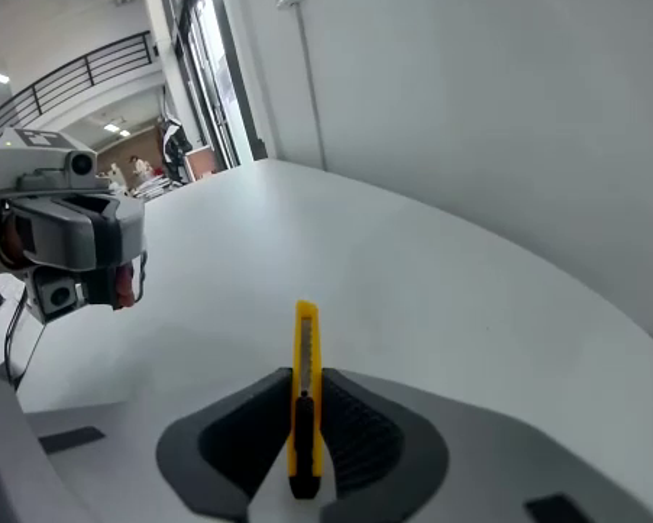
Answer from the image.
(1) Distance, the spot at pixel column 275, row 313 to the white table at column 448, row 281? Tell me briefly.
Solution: ~15.4 cm
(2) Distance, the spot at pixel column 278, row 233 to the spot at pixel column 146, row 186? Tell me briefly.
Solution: ~461.6 cm
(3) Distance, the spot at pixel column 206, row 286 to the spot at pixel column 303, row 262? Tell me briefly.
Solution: ~11.5 cm
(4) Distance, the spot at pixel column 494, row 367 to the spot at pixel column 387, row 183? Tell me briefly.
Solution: ~47.4 cm
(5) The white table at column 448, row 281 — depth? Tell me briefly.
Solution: About 18.3 cm from the camera.
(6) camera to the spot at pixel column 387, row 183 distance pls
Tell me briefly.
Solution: Its depth is about 51.3 cm.
